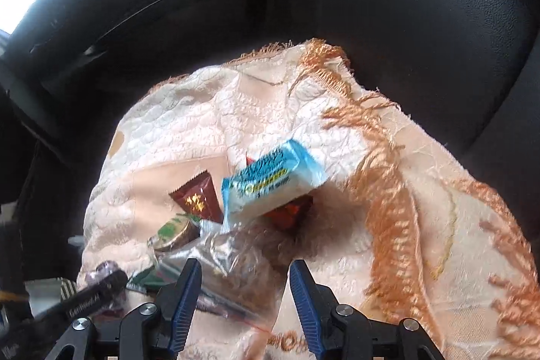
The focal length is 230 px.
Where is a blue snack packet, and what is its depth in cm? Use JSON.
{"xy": [286, 173], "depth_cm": 14.1}
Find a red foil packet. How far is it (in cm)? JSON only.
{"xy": [197, 197], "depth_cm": 24.6}
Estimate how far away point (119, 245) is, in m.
0.273
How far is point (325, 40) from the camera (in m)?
0.264
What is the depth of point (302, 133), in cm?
16.6
